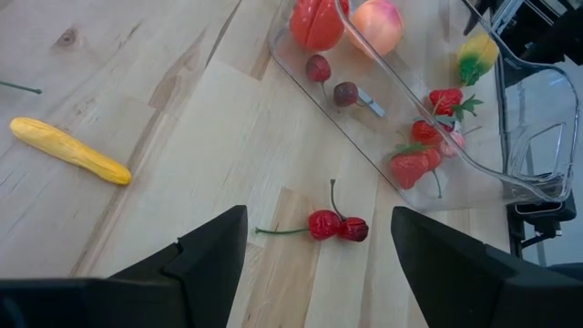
With depth held fixed, what translation aligns the gripper with the thin stem at <37, 91>? 166 millimetres to the left; 38 millimetres up
For the tupperware, what's the left/right correction for the gripper? 268 millimetres to the right
In the gripper's camera frame: up or down to point at the red berry at <319, 72>? up
How far is the thin stem at <37, 91> beyond where the jaws currently end, along the gripper axis? around 85 millimetres
